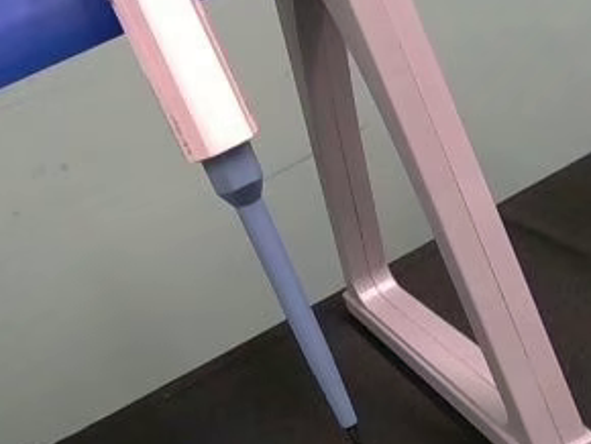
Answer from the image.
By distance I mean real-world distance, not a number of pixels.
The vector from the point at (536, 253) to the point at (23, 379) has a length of 18.2 inches.
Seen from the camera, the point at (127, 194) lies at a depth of 26.6 inches.
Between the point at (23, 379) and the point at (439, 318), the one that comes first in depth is the point at (439, 318).
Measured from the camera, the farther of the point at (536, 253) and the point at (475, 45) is the point at (475, 45).
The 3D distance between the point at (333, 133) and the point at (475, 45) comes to 18.5 inches.
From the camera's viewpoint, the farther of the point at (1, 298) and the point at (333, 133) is the point at (1, 298).
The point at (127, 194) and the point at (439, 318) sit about 14.3 inches from each other.
